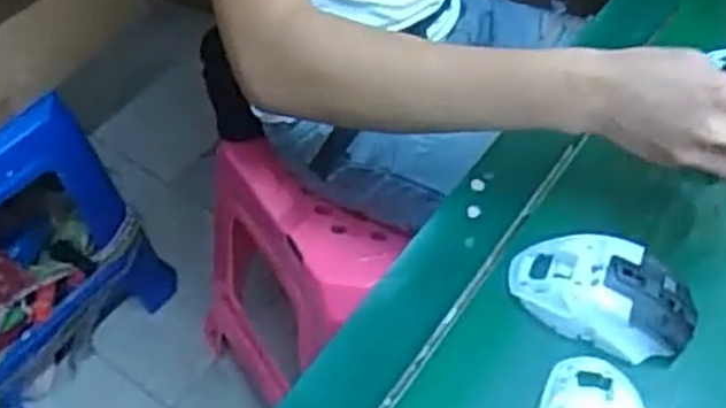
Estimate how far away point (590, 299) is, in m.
0.549
